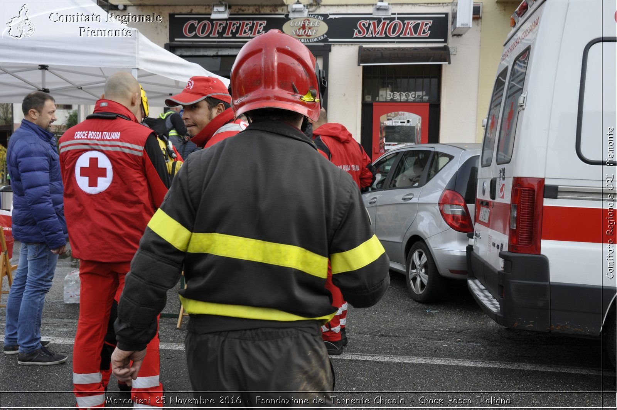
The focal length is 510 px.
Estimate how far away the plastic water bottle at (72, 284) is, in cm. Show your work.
Edges: (72, 271), (72, 303)
True size ≈ 33.1 cm
Size in pixels = 303 - 271 = 32 px
Distance = focal length · true size / size in pixels = 510 · 33.1 / 32 = 527.5 cm
